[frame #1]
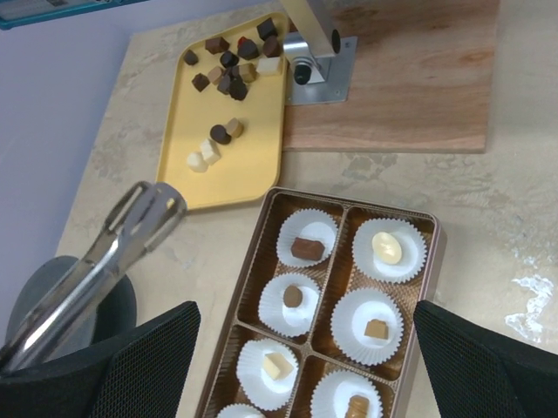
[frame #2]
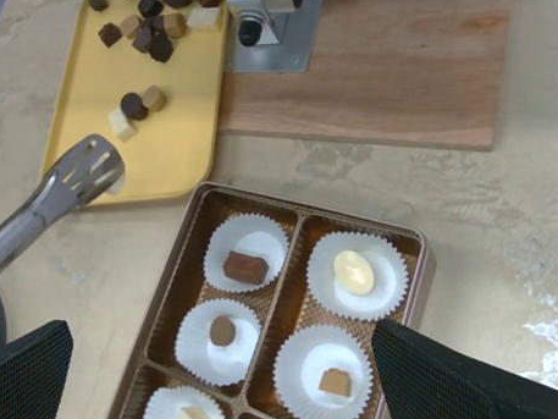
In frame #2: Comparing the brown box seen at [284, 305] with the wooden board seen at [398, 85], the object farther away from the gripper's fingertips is the wooden board.
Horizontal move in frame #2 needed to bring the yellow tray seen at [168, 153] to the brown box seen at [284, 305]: right.
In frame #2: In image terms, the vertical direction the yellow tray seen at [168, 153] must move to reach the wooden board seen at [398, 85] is up.
